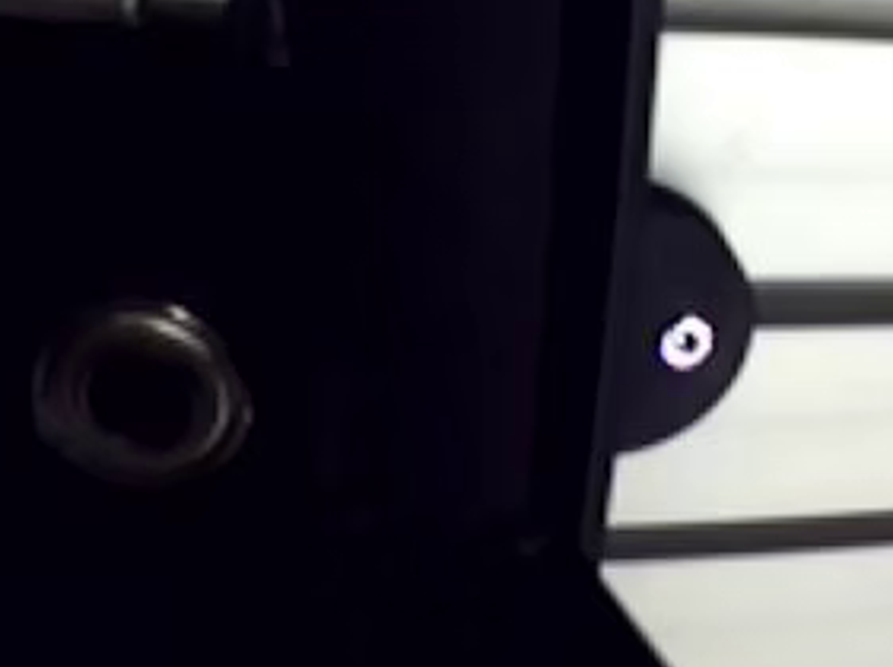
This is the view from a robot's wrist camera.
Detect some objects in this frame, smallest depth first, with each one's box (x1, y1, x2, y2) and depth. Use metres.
- small metal screw: [658, 311, 715, 372]; 0.181 m
- round metal ring: [32, 302, 251, 486]; 0.184 m

